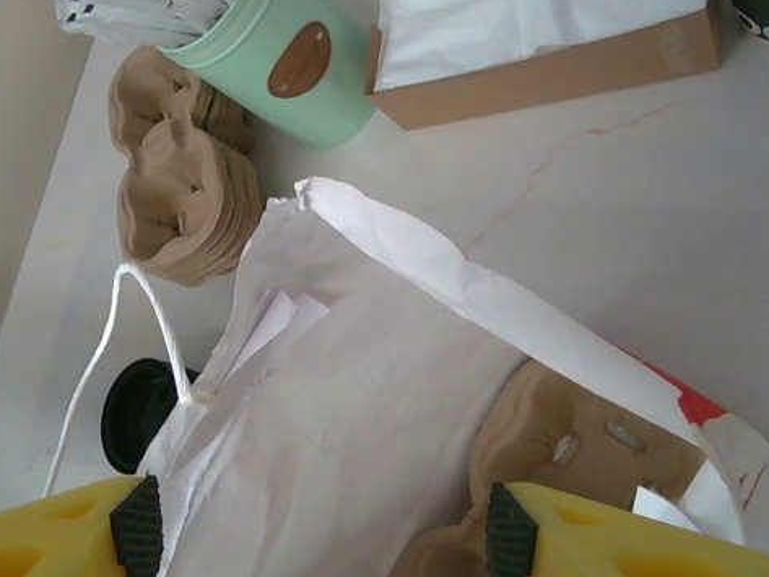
Question: Tell me whether the box at pixel (678, 47) needs to go down or up in the image to reach the bag at pixel (371, 353).
a) up
b) down
Answer: b

Question: Select right or left: where is the box at pixel (678, 47) relative to the bag at pixel (371, 353) in the photo?
a) left
b) right
Answer: b

Question: If the gripper were moved 20 cm forward, would its fingertips pass beyond the box at pixel (678, 47)?
a) Yes
b) No
Answer: b

